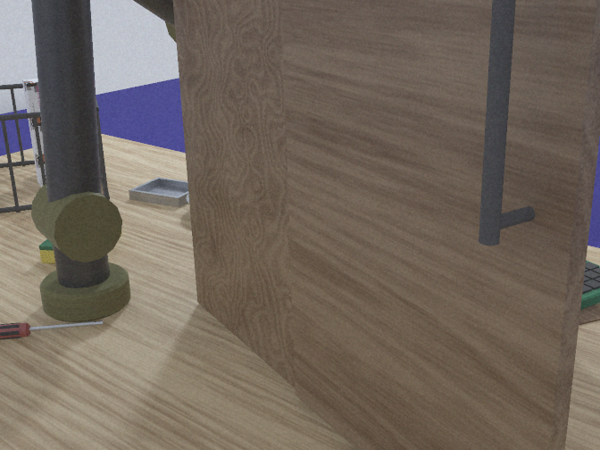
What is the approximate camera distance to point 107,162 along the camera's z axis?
1529mm

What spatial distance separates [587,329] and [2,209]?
0.898 m

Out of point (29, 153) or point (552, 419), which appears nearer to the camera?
point (552, 419)

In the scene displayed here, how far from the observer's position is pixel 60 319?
894mm

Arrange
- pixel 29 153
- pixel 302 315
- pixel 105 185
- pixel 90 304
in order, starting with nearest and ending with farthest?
pixel 302 315, pixel 90 304, pixel 105 185, pixel 29 153

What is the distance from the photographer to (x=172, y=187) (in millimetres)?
1351

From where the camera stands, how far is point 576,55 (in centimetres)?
38.6

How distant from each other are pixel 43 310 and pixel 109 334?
0.372 ft

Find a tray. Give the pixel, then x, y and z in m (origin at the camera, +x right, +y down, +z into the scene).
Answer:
[162, 192], at (-0.235, -0.056, 1.329)

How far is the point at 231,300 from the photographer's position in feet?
2.758

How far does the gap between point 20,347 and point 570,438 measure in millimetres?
564

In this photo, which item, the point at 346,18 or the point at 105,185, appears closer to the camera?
the point at 346,18

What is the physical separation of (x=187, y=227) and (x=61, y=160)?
0.348m

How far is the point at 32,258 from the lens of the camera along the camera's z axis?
3.538ft

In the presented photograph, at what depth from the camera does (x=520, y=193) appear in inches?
17.18

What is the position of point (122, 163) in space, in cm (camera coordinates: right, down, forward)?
(-34.5, -11.9, 151.4)

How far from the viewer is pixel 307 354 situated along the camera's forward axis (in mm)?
696

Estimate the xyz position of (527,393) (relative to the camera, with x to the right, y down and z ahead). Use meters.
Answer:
(0.135, 0.100, 0.466)

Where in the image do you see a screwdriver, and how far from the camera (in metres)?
(17, 330), 0.856 metres
